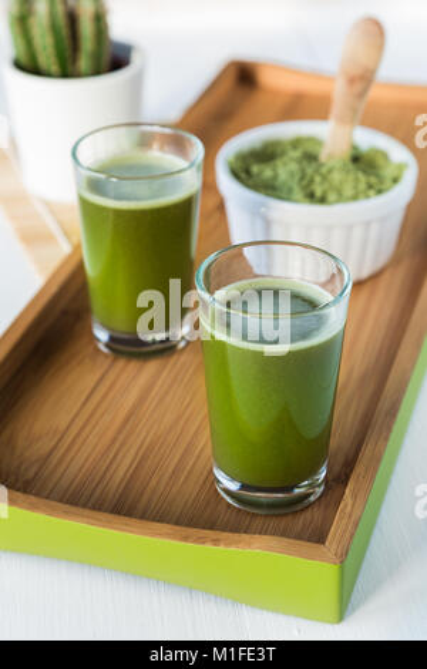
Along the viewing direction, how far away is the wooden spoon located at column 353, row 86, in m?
0.673 meters
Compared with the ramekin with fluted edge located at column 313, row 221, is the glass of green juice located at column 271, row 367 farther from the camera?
no
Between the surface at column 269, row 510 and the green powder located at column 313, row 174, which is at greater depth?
the green powder located at column 313, row 174
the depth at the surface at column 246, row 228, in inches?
26.9 inches
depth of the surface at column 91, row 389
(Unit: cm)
62.7 centimeters
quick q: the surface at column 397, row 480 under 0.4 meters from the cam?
no
